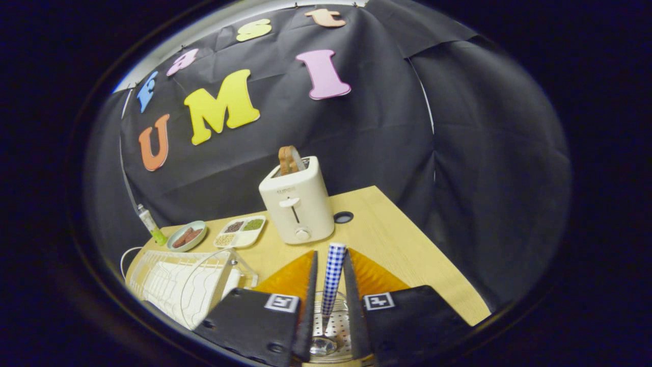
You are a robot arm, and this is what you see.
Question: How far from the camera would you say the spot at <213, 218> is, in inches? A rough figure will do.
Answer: 25in

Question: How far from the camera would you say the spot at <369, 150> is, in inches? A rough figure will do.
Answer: 25in

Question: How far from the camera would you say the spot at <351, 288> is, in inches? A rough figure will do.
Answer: 3in

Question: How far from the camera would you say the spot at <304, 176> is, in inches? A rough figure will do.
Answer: 12in

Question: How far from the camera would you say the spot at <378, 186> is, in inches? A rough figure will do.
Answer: 27in

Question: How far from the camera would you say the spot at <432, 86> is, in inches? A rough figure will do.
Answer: 18in

